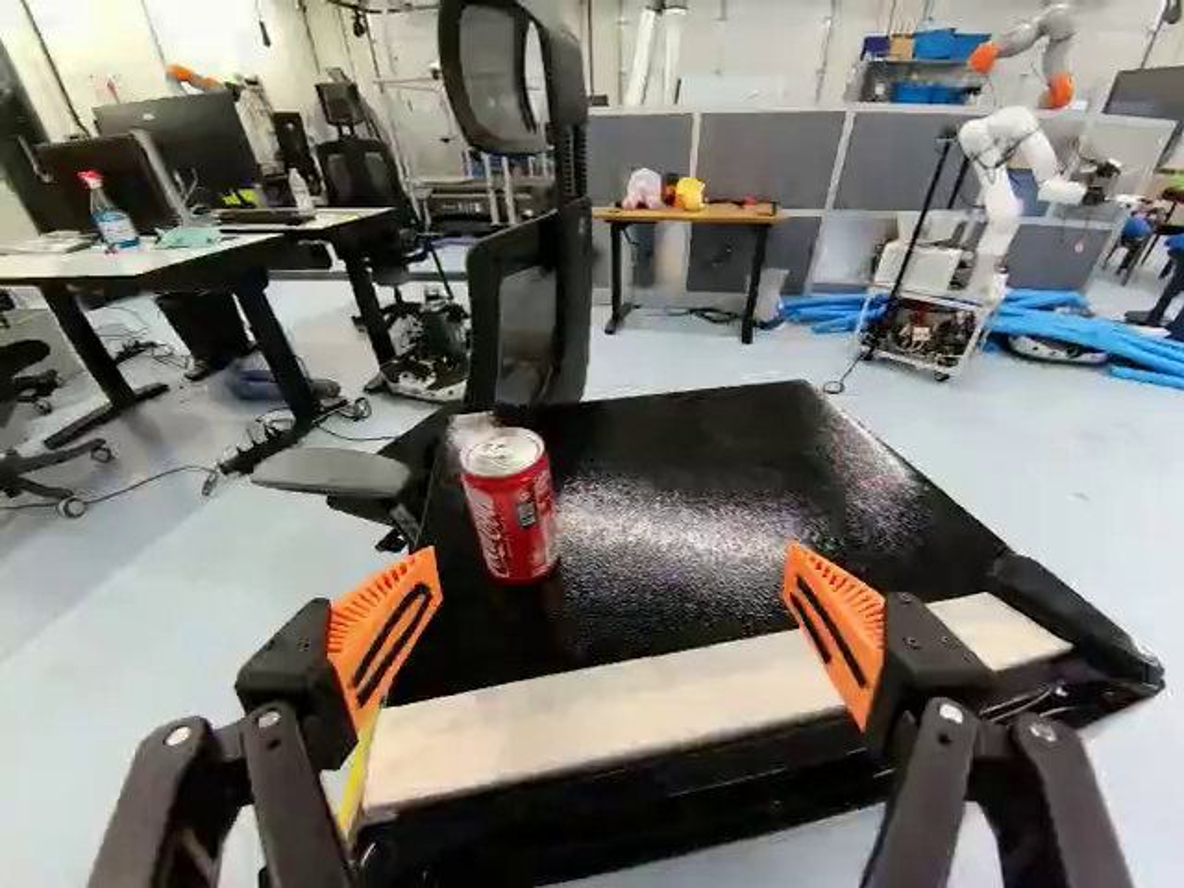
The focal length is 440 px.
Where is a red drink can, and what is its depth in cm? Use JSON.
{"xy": [507, 502], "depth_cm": 28.3}
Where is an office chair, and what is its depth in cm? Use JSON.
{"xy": [528, 298], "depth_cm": 65.7}
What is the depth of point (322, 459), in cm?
74.7
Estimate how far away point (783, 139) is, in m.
2.527
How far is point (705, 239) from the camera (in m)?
3.010
